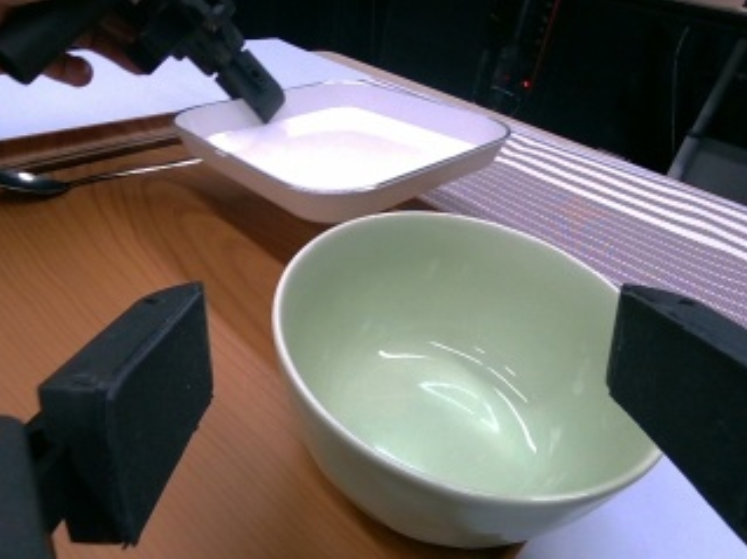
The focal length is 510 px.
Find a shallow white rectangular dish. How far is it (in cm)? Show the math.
Pixel: (359, 143)
Opposite edges: (220, 172), (497, 121)
Apparent size = √((497 - 220)² + (172 - 121)²) = 282 px
Real size ≈ 17.1 cm
Distance = focal length × real size / apparent size = 510 × 17.1 / 282 = 30.9 cm
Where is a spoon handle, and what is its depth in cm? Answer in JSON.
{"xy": [85, 178], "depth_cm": 32.1}
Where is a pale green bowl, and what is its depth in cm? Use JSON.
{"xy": [443, 319], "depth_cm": 22.0}
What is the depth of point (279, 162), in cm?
28.9
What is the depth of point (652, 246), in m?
0.349
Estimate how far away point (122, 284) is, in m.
0.247
